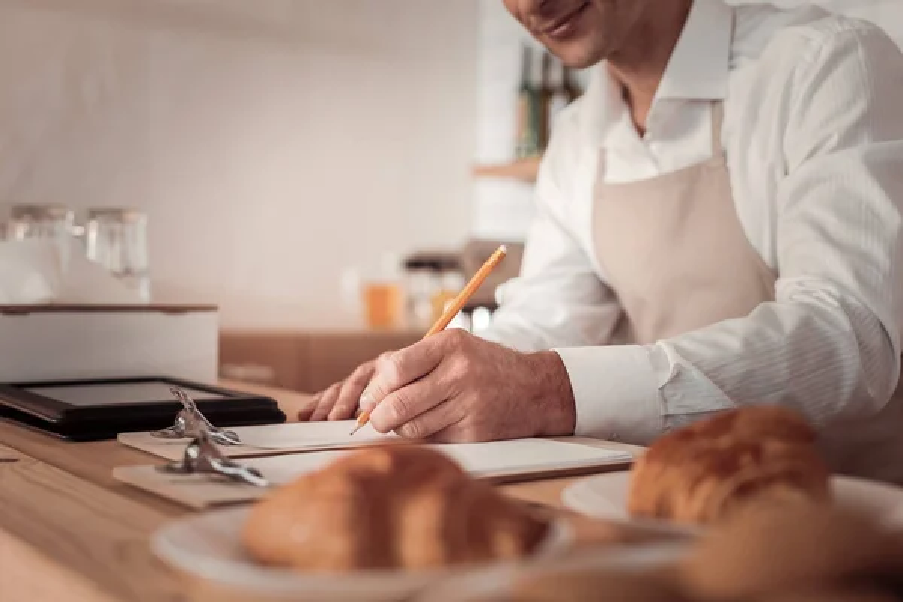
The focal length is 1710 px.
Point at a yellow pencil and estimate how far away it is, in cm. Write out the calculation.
Position in the image: (453, 309)
Edges: (351, 432), (504, 246)
Apparent span = √((504 − 351)² + (432 − 246)²) = 241 px
Actual span ≈ 17.5 cm
Depth = focal length × actual span ÷ apparent span = 1710 × 17.5 ÷ 241 = 124.2 cm
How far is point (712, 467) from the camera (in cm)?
83.0
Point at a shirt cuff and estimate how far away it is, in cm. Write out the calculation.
Position in the image: (614, 393)
Edges: (581, 348), (649, 443)
Apparent span = √((649 − 581)² + (443 − 348)²) = 117 px
Actual span ≈ 8.6 cm
Depth = focal length × actual span ÷ apparent span = 1710 × 8.6 ÷ 117 = 125.7 cm
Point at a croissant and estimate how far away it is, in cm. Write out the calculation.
Position in the image: (390, 515)
Edges: (249, 518), (547, 521)
Apparent span = √((547 − 249)² + (521 − 518)²) = 298 px
Actual span ≈ 13.5 cm
Depth = focal length × actual span ÷ apparent span = 1710 × 13.5 ÷ 298 = 77.5 cm
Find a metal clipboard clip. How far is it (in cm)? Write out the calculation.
Position in the image: (212, 464)
Edges: (157, 467), (268, 482)
Apparent span = √((268 − 157)² + (482 − 467)²) = 112 px
Actual span ≈ 6.7 cm
Depth = focal length × actual span ÷ apparent span = 1710 × 6.7 ÷ 112 = 102.3 cm
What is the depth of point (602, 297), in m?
1.786
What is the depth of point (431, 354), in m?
1.213
